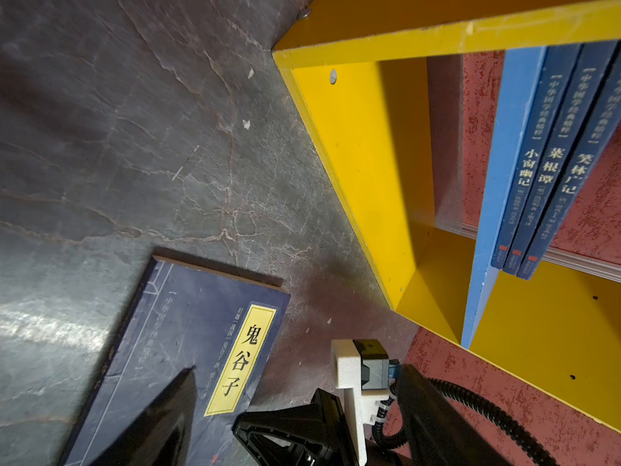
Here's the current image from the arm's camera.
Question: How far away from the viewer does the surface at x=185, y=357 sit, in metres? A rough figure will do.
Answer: 0.18m

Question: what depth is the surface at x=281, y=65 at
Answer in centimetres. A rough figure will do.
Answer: 18cm

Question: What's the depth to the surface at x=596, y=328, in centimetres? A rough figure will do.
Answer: 43cm

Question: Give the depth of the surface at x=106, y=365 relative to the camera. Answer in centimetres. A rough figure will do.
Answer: 15cm

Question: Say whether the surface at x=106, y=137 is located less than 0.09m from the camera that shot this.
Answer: Nope

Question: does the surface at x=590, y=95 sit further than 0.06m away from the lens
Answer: Yep

